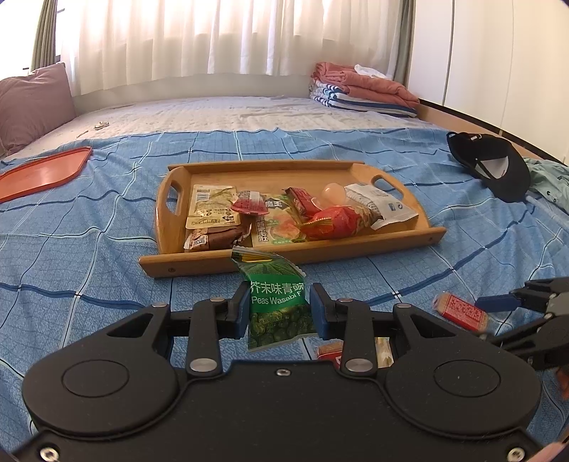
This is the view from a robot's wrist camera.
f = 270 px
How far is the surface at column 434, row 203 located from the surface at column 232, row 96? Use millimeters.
It comes to 1349 mm.
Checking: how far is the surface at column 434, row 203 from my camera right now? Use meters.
I'd say 0.438 m.
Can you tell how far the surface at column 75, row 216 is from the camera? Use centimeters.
30.9 cm or so.
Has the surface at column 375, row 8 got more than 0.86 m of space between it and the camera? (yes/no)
Yes.
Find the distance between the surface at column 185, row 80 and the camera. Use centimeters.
Maybe 132.9 cm.
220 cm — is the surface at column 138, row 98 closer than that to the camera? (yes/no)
Yes.
